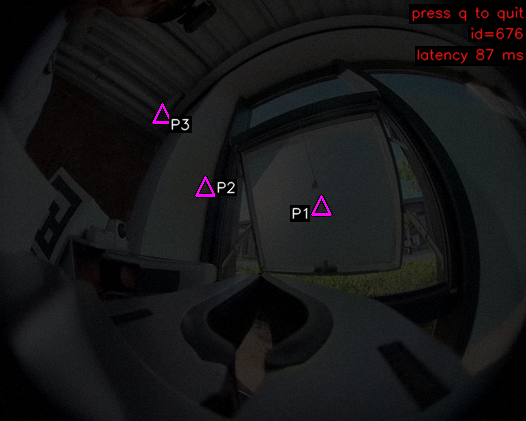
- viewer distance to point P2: 581 mm
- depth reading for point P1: 593 mm
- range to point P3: 923 mm
